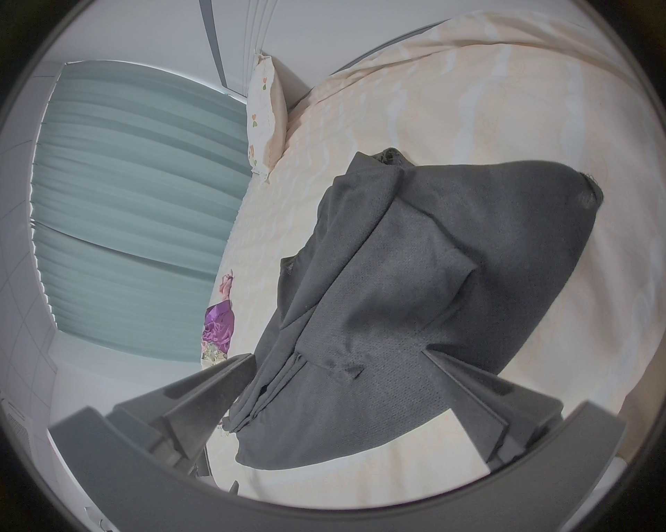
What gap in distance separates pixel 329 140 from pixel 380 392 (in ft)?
1.148

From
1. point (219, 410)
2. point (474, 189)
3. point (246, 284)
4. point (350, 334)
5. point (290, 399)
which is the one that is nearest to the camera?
point (219, 410)

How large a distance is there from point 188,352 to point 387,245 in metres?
2.918

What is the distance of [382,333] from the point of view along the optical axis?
0.109 m

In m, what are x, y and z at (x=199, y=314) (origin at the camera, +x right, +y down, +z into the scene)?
(-1.502, 0.550, 1.731)

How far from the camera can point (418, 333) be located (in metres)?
0.092

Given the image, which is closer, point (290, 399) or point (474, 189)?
point (474, 189)

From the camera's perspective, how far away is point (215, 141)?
1088 millimetres

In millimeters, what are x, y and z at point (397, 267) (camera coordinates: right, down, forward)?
(42, 1, 110)

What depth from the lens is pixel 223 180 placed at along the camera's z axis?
4.173ft

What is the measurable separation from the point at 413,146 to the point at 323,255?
130 mm

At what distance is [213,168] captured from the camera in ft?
3.889

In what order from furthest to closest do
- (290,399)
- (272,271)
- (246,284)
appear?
(246,284) → (272,271) → (290,399)

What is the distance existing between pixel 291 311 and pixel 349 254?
8.9cm

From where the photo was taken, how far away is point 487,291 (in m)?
0.069

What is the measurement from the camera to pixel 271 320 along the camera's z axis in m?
0.249

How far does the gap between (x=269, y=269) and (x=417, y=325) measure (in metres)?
0.294

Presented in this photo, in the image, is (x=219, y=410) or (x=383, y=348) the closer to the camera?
(x=219, y=410)

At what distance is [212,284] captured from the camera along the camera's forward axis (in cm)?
165.8

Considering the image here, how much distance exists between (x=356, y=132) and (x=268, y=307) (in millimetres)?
304

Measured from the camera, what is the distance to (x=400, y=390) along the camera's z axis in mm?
90

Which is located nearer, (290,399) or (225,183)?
(290,399)

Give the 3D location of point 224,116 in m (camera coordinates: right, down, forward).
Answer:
(-0.843, -1.180, 1.015)
